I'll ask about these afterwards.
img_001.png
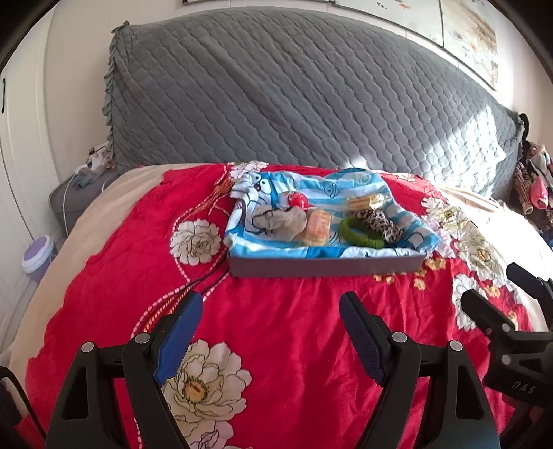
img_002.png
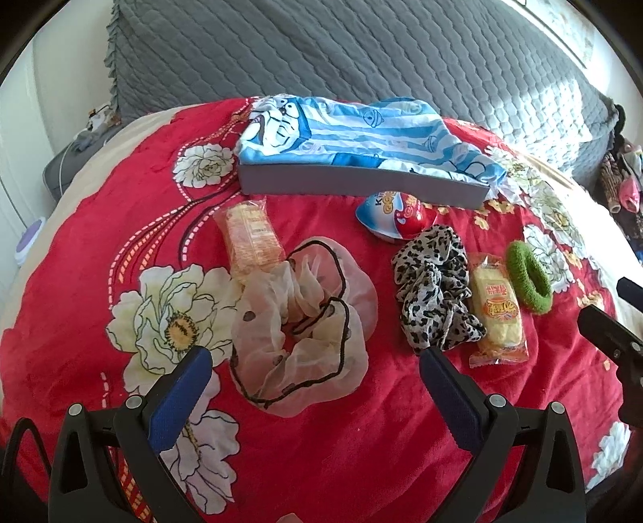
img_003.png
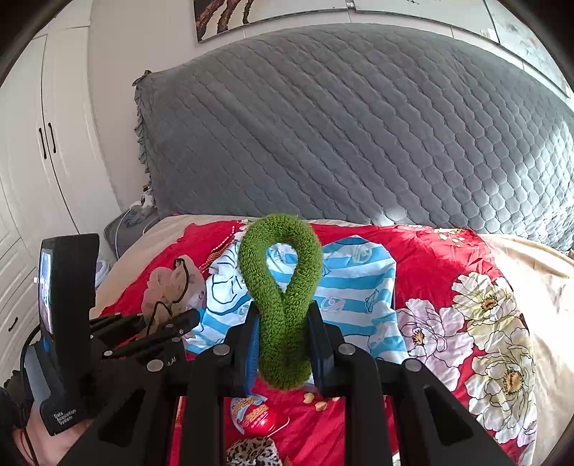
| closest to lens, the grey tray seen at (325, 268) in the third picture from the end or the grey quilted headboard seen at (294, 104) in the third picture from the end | grey tray |
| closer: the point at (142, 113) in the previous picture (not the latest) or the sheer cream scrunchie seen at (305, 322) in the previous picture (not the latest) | sheer cream scrunchie seen at (305, 322) in the previous picture (not the latest) |
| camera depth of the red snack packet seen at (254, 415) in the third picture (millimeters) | 189 |
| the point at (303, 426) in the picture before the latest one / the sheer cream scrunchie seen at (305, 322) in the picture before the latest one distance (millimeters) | 67 |
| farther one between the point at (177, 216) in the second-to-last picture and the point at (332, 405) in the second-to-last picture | point at (177, 216) in the second-to-last picture |
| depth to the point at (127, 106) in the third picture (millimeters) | 741 |
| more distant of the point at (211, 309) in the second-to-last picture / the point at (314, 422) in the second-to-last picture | point at (211, 309) in the second-to-last picture |
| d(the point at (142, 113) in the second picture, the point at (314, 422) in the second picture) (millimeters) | 816 |
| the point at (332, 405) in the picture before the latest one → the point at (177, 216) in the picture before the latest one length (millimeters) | 226 |
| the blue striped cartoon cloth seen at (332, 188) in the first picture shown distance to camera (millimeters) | 438 |
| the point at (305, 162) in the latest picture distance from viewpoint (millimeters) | 517 |
